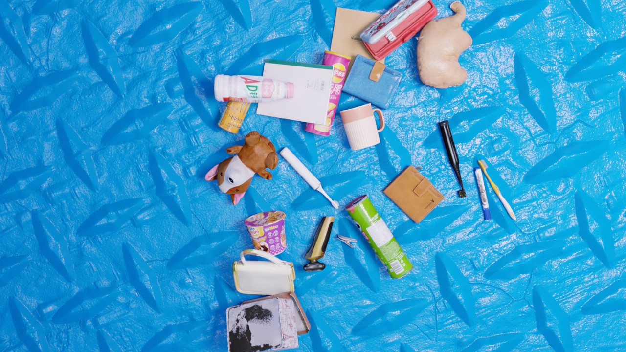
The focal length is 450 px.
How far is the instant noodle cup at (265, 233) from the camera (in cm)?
121.7
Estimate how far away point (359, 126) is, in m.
1.139
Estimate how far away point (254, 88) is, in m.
1.100
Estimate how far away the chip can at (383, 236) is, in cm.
121.0
